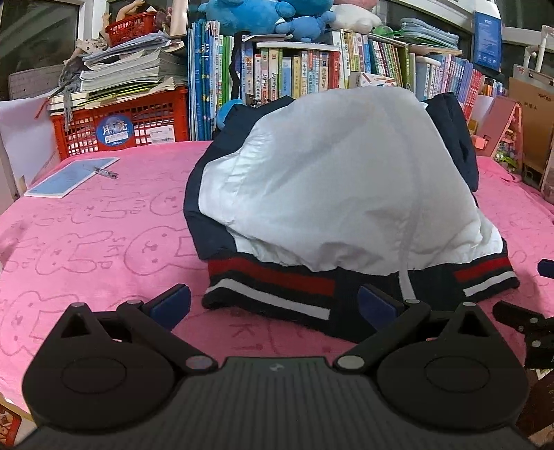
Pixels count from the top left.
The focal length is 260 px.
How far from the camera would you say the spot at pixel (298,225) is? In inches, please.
That's 6.8 in.
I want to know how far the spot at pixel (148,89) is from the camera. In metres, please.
The camera is 0.390 m from the spot at pixel (148,89).
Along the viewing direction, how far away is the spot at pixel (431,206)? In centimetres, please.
It's about 17.7 cm away.
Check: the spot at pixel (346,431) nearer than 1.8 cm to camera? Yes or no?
no
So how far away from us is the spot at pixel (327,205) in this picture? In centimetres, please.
The spot at pixel (327,205) sits about 16.8 cm away.
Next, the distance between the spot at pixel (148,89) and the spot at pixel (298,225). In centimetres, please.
Looks like 42.0 cm.
